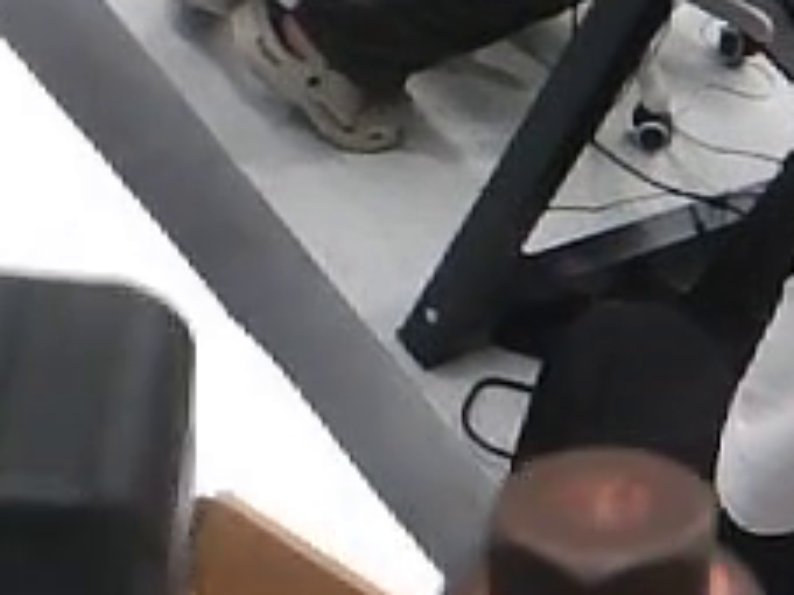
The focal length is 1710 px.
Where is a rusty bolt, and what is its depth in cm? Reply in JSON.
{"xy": [606, 533], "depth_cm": 9.9}
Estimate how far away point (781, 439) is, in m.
0.83
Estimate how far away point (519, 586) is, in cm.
9.9
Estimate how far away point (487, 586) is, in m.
0.10
